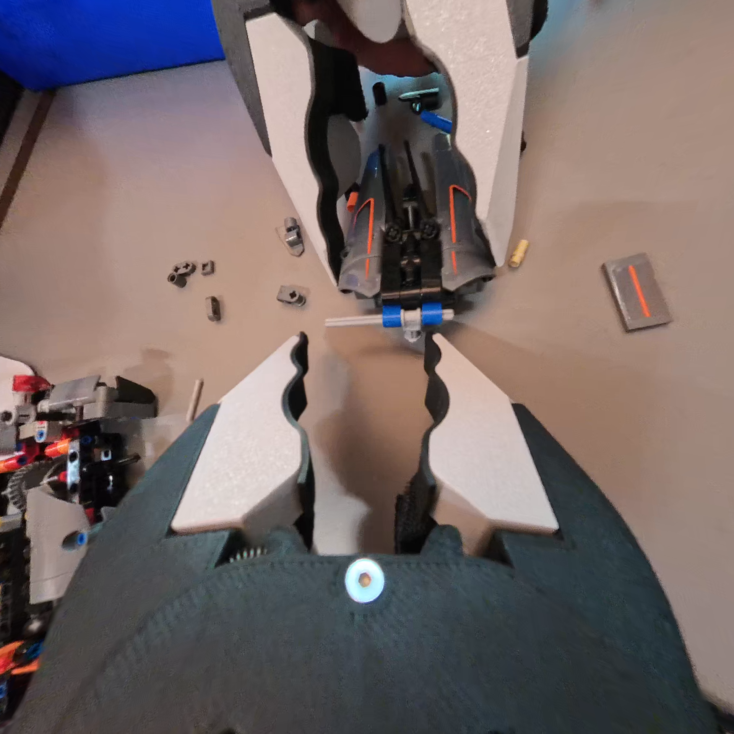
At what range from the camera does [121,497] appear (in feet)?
0.58

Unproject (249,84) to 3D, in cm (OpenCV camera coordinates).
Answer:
(-4.6, -11.0, 12.0)

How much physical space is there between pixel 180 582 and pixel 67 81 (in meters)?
0.43

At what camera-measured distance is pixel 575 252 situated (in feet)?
0.47

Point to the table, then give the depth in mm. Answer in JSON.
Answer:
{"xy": [119, 190], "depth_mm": 233}

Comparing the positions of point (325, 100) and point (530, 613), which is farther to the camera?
point (325, 100)

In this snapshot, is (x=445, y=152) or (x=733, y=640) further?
(x=445, y=152)

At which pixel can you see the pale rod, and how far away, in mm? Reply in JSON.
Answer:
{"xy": [357, 319], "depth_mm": 138}

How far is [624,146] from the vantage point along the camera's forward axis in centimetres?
14.6

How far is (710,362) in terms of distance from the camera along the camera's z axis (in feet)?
0.40

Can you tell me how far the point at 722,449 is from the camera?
0.12m

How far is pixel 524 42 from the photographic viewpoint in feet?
0.28

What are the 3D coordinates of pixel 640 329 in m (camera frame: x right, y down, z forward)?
(0.116, -0.016, 0.131)

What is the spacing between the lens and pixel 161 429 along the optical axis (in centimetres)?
18.4

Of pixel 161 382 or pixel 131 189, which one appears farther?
pixel 131 189

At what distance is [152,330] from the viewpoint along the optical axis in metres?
0.20

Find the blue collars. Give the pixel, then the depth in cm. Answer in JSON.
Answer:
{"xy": [411, 315], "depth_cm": 12.9}

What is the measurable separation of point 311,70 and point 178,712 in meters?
0.17

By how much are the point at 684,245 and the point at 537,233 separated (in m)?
0.06

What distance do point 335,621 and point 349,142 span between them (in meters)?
0.19
